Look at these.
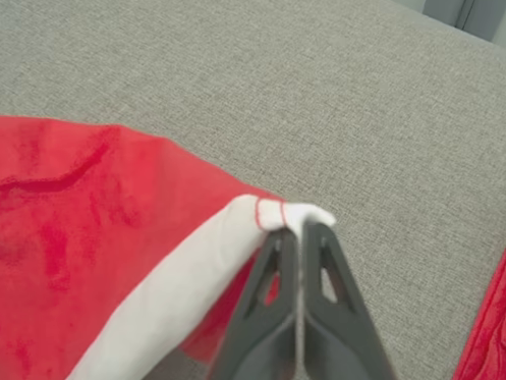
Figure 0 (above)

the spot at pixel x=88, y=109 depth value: 11.7 in
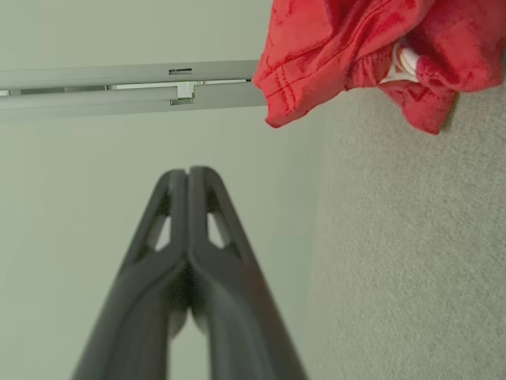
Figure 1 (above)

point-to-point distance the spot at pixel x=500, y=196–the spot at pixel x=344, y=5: 3.6 in
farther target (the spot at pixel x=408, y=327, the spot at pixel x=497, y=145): the spot at pixel x=408, y=327
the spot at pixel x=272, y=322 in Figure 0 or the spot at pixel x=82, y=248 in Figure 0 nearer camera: the spot at pixel x=272, y=322 in Figure 0
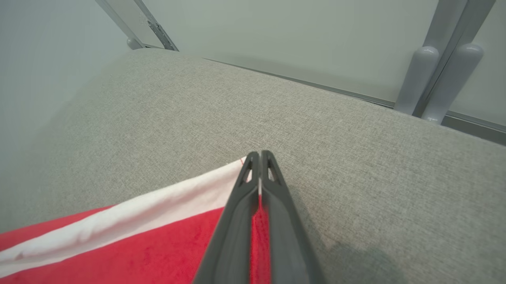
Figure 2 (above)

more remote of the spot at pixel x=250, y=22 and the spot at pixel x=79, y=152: the spot at pixel x=250, y=22
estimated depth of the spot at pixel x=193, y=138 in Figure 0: 11.1 in
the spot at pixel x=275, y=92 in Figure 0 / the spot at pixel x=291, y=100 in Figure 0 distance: 0.5 in
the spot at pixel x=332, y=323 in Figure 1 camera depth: 16.4 in
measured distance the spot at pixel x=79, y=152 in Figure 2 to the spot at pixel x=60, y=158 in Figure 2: 1.5 in
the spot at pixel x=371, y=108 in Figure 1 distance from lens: 11.6 in
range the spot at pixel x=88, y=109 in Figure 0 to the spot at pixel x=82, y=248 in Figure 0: 5.3 in
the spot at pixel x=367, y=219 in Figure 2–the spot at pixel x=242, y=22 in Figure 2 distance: 21.9 in
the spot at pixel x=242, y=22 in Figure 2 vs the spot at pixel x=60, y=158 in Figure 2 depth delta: 10.9 in
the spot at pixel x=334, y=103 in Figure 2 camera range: 7.0 in
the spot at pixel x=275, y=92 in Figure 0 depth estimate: 11.9 in
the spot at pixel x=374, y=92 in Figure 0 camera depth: 12.0 in
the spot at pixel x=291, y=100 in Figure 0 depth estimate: 11.8 in
